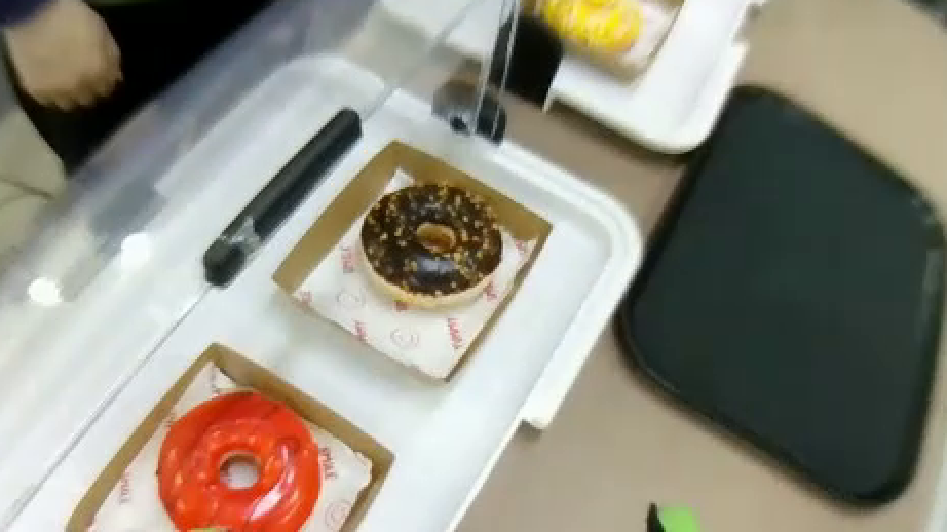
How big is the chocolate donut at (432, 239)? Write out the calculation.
Real span ≈ 9.1 cm
Edges: (362, 245), (502, 245)
Apparent span = 502 - 362 = 140 px
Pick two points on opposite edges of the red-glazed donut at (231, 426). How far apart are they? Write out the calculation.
Real span ≈ 9.2 cm
Edges: (164, 439), (315, 504)
Apparent span = sqrt((315 - 164)^2 + (504 - 439)^2) = 164 px
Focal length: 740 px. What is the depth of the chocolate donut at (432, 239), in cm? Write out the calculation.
Depth = focal length * real span / apparent span = 740 * 9.1 / 140 = 48.1 cm
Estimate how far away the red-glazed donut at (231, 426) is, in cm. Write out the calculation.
Depth = focal length * real span / apparent span = 740 * 9.2 / 164 = 41.5 cm
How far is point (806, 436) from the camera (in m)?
0.459
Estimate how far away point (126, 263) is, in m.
0.268
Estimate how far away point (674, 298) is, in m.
0.504
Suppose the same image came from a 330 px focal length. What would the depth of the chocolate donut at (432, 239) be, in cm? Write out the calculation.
Depth = focal length * real span / apparent span = 330 * 9.1 / 140 = 21.4 cm
